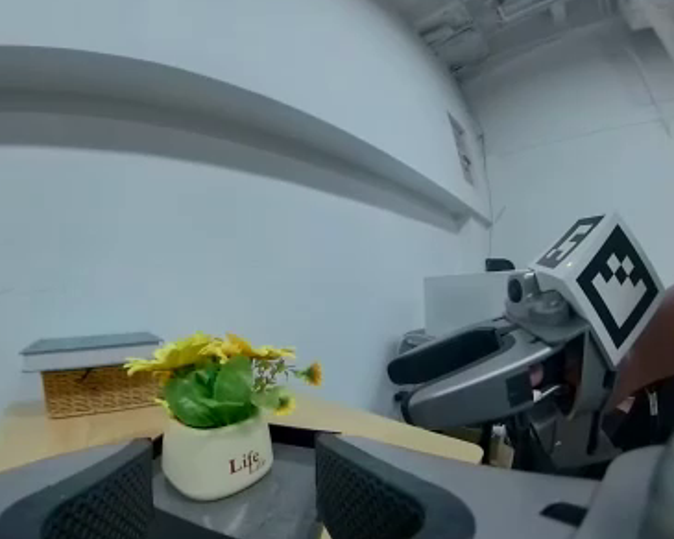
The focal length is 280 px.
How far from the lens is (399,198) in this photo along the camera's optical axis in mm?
1605

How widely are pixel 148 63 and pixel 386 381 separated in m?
1.499

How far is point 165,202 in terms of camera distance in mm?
620

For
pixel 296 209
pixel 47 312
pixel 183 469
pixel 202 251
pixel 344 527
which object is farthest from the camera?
pixel 296 209

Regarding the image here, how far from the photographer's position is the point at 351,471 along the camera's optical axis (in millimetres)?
72

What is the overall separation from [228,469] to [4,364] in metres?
0.571

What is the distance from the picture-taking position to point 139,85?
520 mm

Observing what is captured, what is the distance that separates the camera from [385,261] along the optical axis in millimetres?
1398

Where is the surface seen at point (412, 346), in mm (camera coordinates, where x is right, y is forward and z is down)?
(327, 1192, 313)

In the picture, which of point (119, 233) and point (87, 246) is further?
point (119, 233)

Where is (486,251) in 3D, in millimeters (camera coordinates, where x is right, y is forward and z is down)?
(1452, 2760, -183)

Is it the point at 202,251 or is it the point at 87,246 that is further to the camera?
the point at 202,251

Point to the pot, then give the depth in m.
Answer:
[216, 456], 0.210 m

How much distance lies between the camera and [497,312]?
0.960 m

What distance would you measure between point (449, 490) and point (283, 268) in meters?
0.875

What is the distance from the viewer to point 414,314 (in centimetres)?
159.9

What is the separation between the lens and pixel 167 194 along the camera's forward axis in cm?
62.6

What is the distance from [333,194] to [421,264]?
2.676 feet
